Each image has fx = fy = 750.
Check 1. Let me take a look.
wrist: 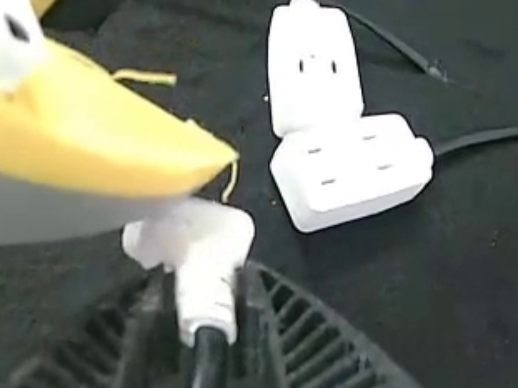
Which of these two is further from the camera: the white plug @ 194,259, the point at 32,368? The white plug @ 194,259 is deeper.
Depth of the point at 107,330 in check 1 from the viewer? The depth is 10.7 centimeters.
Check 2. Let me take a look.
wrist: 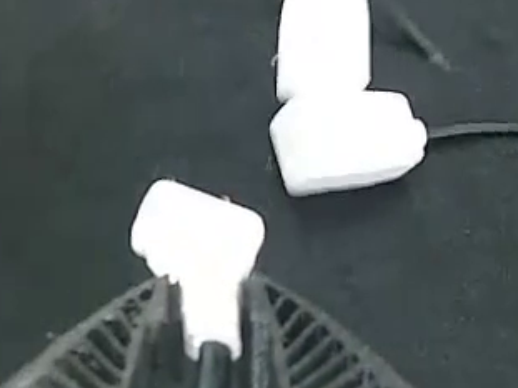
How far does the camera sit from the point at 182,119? Estimated at 26.5 centimeters.
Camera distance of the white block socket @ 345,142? It's 25.5 centimeters away.
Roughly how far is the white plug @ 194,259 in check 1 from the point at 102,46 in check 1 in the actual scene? They're about 17.4 centimeters apart.
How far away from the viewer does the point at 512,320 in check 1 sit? Depth: 25.6 centimeters.
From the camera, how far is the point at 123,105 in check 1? I'd estimate 11.2 centimeters.
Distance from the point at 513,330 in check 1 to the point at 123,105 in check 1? Roughly 18.7 centimeters in a straight line.
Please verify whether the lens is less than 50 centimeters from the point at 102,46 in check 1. yes
